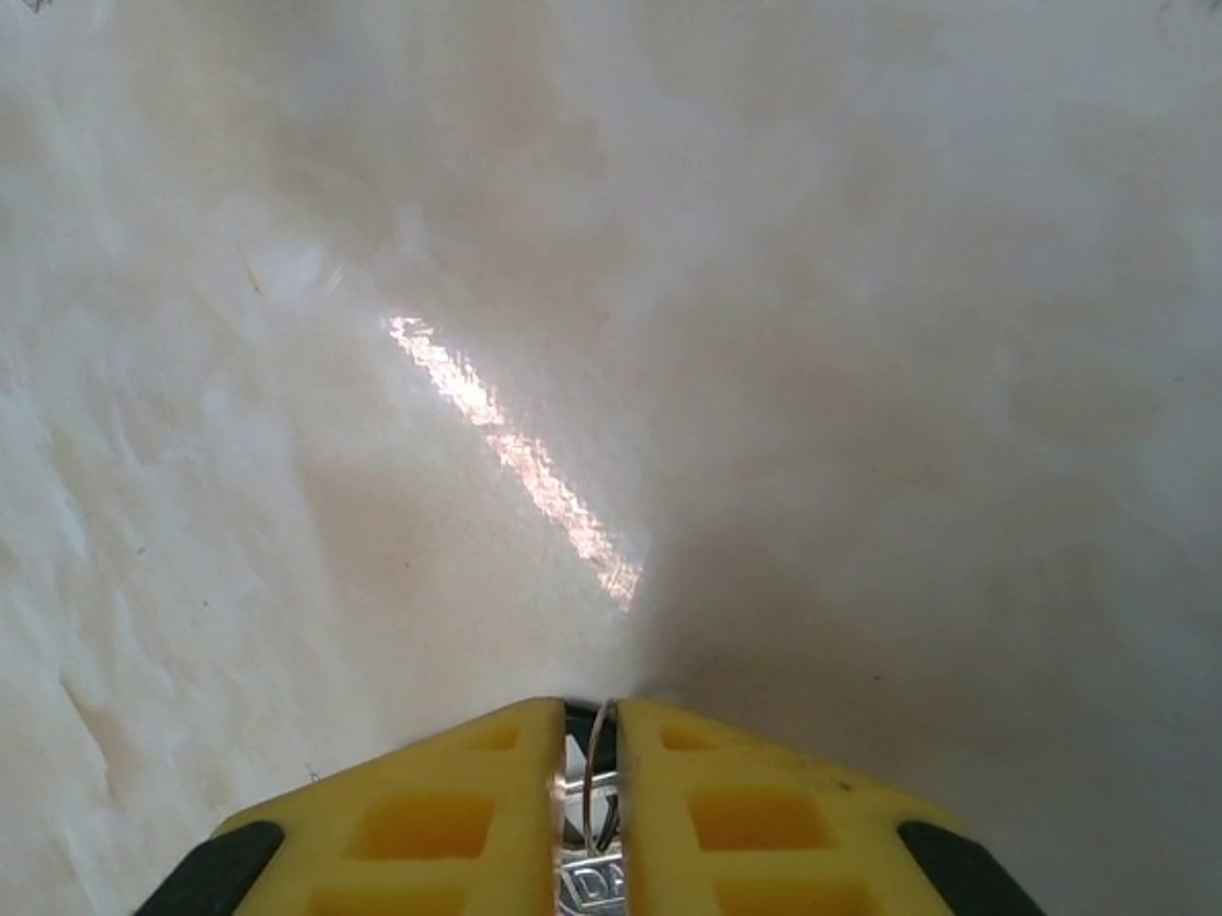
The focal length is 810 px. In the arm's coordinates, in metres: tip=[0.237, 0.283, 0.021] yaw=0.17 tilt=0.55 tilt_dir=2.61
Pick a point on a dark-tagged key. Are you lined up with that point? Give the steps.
Dark-tagged key: pixel (588, 830)
Spot straight below the gripper: (631, 697)
Gap right in the picture ≈ -0.005 m
Gap up in the picture ≈ -0.017 m
Picture right, in the arm's axes = (cos(yaw), sin(yaw)) = (cos(0.17), sin(0.17)) = (0.986, 0.169)
Picture up, in the arm's axes = (-sin(yaw), cos(yaw)) = (-0.169, 0.986)
Move = gap right × picture right + gap up × picture up = -0.005 × (0.986, 0.169) + (-0.017) × (-0.169, 0.986) = (-0.002, -0.018) m
Goal = tip + move = (0.237, 0.283) + (-0.002, -0.018) = (0.235, 0.265) m
Distance to move = √((-0.002)² + (-0.018)²) = 0.018 m
Lined up (within 0.02 m)? 0.018 < 0.02, so yes
